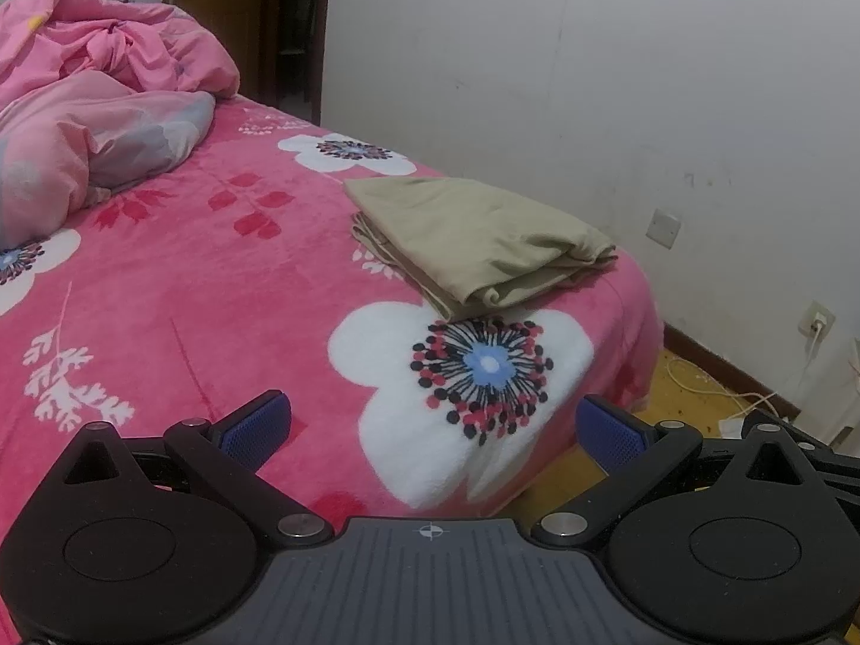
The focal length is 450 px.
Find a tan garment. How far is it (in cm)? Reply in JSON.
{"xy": [479, 240], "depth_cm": 40.2}
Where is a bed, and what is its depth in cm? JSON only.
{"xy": [164, 318], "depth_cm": 34.3}
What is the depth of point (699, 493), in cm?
6.3
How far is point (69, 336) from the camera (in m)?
0.301
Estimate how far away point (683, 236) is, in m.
1.062
